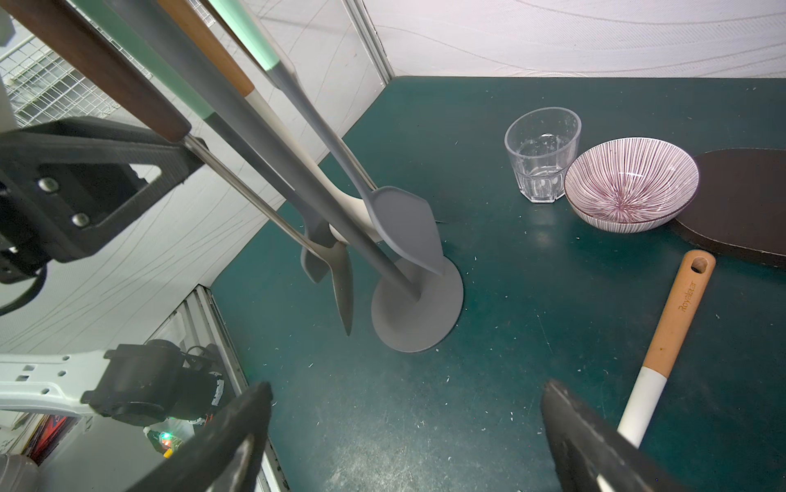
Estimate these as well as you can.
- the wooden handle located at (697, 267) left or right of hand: Right.
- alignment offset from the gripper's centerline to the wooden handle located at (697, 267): Right by 11.4 inches, then down by 2.2 inches.
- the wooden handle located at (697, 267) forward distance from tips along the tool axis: 6.8 inches.
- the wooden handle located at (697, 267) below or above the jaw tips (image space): Above.
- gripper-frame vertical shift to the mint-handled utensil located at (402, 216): Down by 1.0 inches.
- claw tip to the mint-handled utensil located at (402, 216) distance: 8.6 inches.
